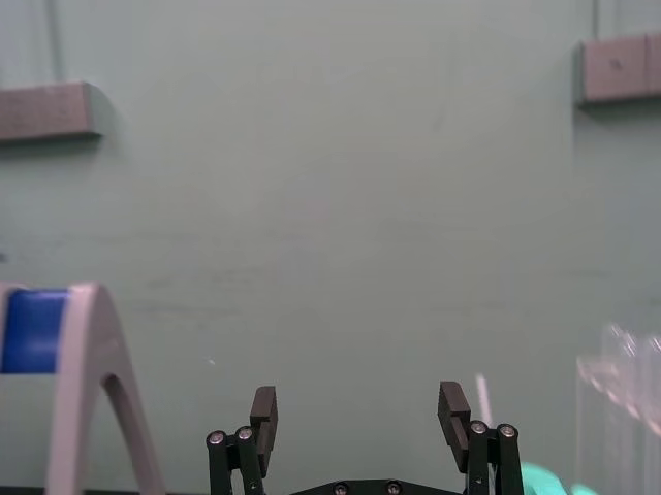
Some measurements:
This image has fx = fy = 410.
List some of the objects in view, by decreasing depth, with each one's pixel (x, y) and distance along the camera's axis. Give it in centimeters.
1. white stick: [485, 413]; 71.5 cm
2. pink rectangular block: [65, 109]; 70.0 cm
3. pink rectangular block: [615, 69]; 62.8 cm
4. white plastic stand: [93, 356]; 33.1 cm

